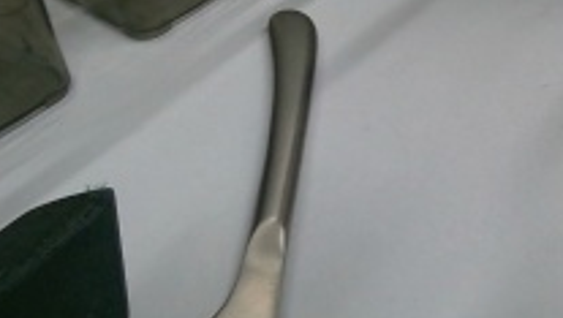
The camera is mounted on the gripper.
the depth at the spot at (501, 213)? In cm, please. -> 17.4 cm
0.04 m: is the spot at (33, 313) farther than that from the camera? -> yes
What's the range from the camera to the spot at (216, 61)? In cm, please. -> 22.7 cm
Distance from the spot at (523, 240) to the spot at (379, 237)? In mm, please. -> 43 mm
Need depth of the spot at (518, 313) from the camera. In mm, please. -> 152 mm
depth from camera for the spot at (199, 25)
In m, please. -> 0.242 m
